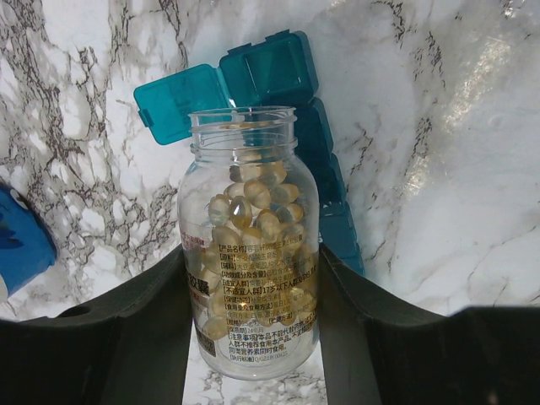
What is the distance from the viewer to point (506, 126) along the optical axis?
14.4 cm

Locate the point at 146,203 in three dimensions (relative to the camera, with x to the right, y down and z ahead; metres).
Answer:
(-0.091, -0.002, 0.237)

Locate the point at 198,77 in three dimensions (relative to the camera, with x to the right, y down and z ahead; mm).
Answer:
(-33, -57, 146)

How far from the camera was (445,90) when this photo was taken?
143 millimetres

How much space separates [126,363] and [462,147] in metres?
0.159

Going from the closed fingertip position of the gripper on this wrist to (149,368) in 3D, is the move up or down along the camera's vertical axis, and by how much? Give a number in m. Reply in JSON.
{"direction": "down", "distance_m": 0.023}

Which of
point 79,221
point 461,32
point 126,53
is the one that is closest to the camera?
point 461,32

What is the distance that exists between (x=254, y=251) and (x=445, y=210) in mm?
121

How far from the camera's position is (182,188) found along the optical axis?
11.3cm

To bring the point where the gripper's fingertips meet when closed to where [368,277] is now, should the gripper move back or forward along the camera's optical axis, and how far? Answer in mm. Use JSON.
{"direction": "forward", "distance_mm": 67}

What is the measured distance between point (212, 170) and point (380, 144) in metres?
0.097

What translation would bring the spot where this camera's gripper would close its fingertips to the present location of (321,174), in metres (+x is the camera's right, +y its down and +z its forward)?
(0.030, -0.034, 0.009)

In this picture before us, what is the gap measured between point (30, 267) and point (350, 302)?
1.002ft

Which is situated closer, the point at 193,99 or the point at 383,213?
the point at 193,99

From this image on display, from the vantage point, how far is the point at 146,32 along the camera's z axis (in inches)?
6.56

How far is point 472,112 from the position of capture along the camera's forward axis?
0.475ft

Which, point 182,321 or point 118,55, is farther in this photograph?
point 118,55

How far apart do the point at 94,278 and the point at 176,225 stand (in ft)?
0.457

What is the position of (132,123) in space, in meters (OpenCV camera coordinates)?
(-0.085, -0.051, 0.201)

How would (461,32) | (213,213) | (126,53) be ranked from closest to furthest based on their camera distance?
(213,213)
(461,32)
(126,53)

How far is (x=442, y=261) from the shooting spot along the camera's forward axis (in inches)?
7.58

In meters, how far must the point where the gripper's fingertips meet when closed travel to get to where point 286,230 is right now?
0.045

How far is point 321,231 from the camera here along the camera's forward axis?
0.177 meters

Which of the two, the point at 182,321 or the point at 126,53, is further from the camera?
the point at 126,53

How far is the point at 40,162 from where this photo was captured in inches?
9.64

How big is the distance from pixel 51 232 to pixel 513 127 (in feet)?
1.124

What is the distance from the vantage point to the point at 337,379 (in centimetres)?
9.4
